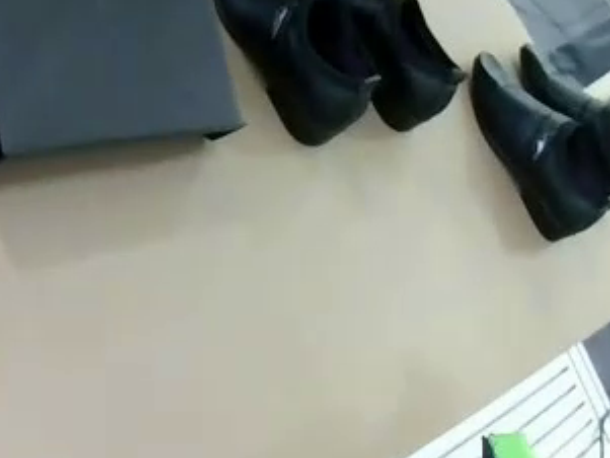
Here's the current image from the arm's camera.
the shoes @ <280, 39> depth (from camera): 70.9 cm
